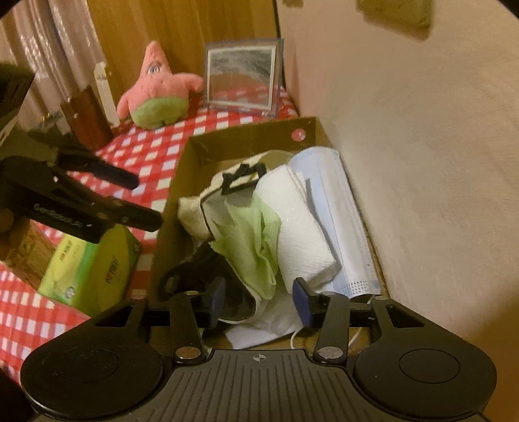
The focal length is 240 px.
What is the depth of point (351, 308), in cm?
8.7
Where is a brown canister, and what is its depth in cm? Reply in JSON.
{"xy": [81, 110], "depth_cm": 46.9}
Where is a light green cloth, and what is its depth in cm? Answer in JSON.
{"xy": [247, 243], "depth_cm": 21.7}
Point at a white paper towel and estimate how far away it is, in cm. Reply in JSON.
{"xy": [305, 255], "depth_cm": 19.7}
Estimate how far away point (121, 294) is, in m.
0.269
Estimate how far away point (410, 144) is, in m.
0.120
